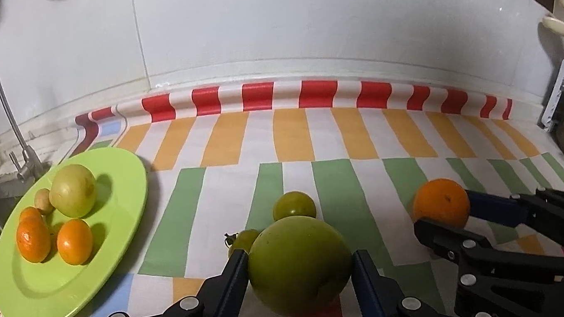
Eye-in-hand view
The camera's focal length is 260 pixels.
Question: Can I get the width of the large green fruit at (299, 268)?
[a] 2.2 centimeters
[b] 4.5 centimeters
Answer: [b] 4.5 centimeters

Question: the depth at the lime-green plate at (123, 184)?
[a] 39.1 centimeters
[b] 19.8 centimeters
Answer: [b] 19.8 centimeters

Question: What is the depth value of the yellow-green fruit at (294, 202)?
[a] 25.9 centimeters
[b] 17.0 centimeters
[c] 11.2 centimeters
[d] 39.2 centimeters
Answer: [b] 17.0 centimeters

